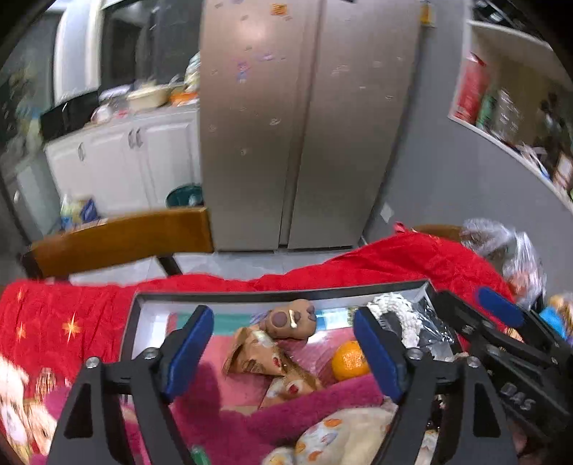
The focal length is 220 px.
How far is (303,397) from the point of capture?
0.353 ft

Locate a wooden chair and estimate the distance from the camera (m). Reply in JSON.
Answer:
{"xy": [120, 237], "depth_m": 0.304}

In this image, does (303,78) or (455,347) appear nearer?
(455,347)

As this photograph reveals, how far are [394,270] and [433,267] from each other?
6.4 centimetres

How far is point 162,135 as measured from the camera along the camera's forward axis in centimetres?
108.9

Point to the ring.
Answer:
[391, 307]

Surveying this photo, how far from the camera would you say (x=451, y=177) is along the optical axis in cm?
70.0

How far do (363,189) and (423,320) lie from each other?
0.997m

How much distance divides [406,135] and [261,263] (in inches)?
41.65

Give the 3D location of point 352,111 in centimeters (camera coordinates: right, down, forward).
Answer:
(28.4, -52.1, 82.3)

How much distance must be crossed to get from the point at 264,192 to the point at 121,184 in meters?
1.062

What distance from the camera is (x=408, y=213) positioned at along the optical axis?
986 millimetres

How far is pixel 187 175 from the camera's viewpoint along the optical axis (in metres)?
1.309

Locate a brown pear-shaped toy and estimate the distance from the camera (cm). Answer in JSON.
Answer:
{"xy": [292, 321], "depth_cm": 17.0}

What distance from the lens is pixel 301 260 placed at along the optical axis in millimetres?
1313

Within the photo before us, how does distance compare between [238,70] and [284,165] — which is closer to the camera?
[238,70]

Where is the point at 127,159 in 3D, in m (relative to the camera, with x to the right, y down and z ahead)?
(-1.016, -0.494, 1.111)

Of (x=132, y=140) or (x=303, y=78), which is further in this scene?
(x=132, y=140)

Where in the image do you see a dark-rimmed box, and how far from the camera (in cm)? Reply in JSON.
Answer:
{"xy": [275, 295], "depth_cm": 19.2}

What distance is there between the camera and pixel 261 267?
1247 mm

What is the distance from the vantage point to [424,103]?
745 millimetres
